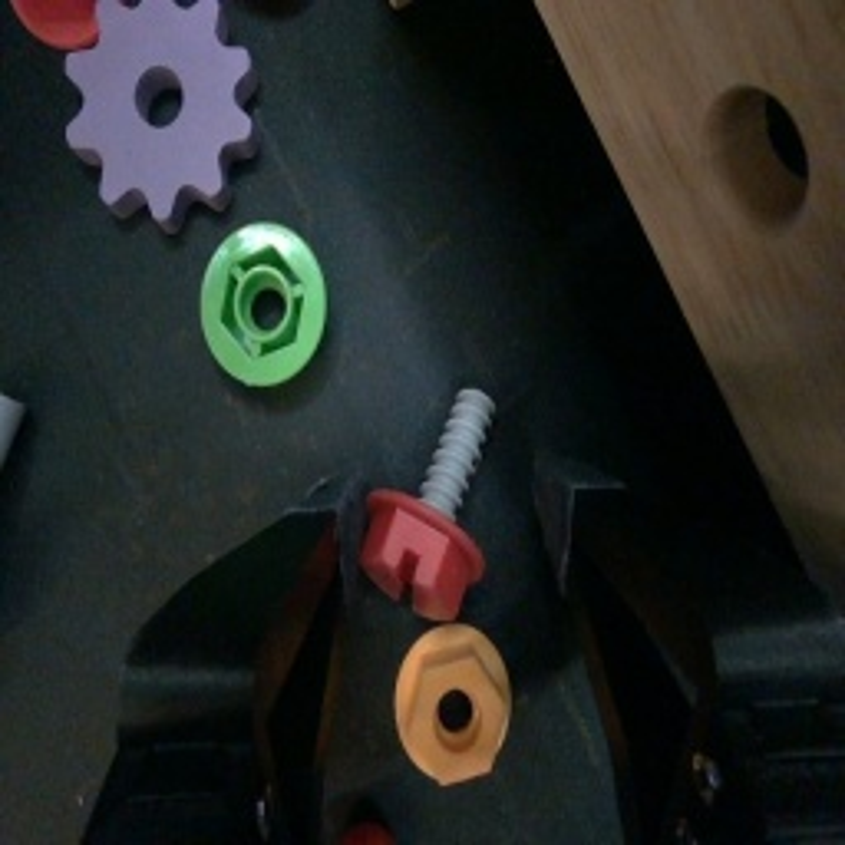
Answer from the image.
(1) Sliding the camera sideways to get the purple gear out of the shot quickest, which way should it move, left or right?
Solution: right
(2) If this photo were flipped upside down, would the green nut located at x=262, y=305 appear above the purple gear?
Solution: yes
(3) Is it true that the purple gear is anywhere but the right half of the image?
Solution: yes
